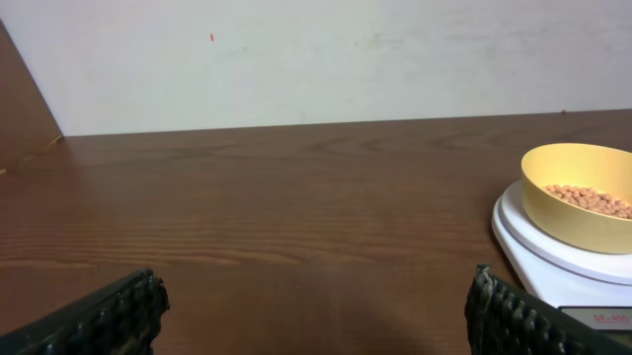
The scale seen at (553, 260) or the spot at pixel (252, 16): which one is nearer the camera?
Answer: the scale seen at (553, 260)
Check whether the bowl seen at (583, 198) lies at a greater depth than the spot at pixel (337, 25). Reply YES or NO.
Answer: NO
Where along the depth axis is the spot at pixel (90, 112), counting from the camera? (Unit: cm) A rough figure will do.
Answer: approx. 62 centimeters
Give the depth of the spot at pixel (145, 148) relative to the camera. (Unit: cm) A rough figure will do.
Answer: approx. 57 centimeters
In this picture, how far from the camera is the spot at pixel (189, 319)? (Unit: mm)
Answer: approx. 270 millimeters
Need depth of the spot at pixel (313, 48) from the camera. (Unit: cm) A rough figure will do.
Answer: approx. 54 centimeters
